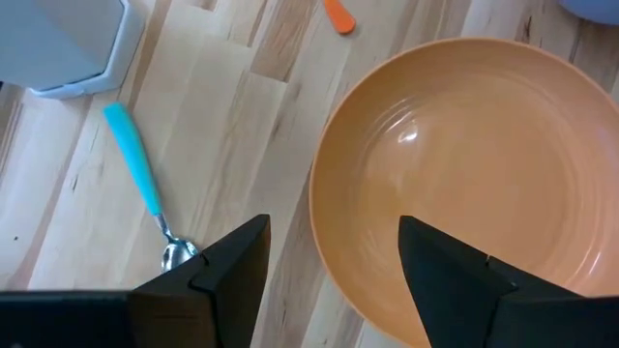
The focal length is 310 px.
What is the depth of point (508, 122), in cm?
26.7
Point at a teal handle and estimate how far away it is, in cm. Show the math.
Pixel: (123, 127)
Endpoints: (112, 104), (162, 212)
Span in pixels = sqrt((162 - 112)**2 + (212 - 104)**2) = 119 px
Physical span ~ 11.2 cm
Depth = focal length * physical span / span in pixels = 310 * 11.2 / 119 = 29.2 cm
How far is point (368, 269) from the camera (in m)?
0.267
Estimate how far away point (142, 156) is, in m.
0.289
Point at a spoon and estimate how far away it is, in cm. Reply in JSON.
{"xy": [181, 250], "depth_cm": 28.5}
